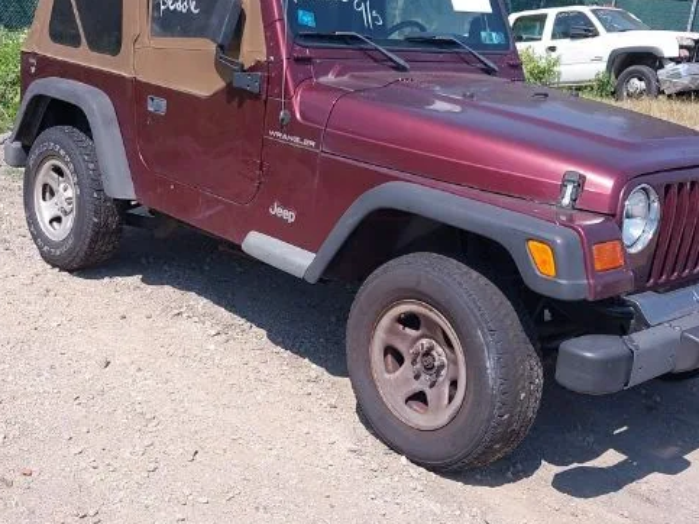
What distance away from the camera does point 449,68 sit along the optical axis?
4879mm

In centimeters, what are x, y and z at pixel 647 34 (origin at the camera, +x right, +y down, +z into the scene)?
(452, -347, 1560)

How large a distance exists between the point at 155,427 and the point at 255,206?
42.9 inches

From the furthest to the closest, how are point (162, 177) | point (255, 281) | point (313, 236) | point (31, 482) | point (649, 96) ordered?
point (649, 96)
point (255, 281)
point (162, 177)
point (313, 236)
point (31, 482)

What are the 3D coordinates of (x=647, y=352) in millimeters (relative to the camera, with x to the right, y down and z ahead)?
(1016, 309, 3529)

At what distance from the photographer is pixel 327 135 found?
4.13 meters

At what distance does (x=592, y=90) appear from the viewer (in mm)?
15679

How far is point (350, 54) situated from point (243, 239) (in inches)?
37.9

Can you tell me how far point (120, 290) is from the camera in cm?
560

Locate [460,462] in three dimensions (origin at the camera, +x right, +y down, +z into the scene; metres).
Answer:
(0.41, 0.74, 3.74)

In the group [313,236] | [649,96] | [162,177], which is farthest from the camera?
[649,96]

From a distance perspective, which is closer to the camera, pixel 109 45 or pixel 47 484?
pixel 47 484

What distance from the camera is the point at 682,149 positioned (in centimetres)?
392

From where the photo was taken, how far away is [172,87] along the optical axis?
483 cm

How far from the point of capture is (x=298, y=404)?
443 centimetres

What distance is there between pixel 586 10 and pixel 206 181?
12.6 metres

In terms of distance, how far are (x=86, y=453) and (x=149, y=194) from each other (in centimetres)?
169

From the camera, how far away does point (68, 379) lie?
4417 millimetres

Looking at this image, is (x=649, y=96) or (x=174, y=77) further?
(x=649, y=96)

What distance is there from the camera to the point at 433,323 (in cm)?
379

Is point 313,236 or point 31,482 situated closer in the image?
point 31,482

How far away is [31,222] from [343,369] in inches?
90.1

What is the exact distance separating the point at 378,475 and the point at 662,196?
4.82 ft
